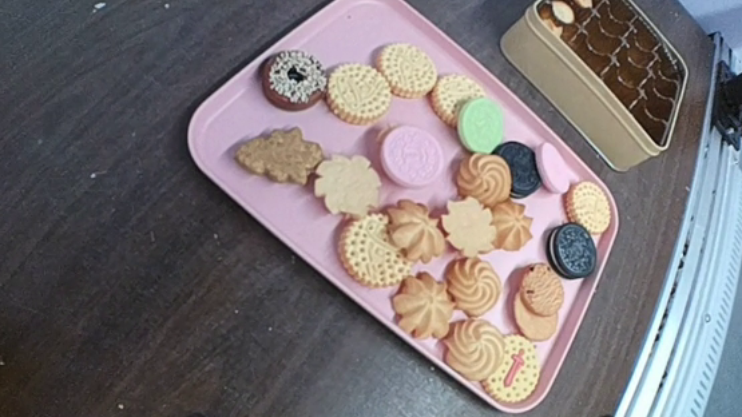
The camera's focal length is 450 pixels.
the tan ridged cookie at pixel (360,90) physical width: 1.9 inches.
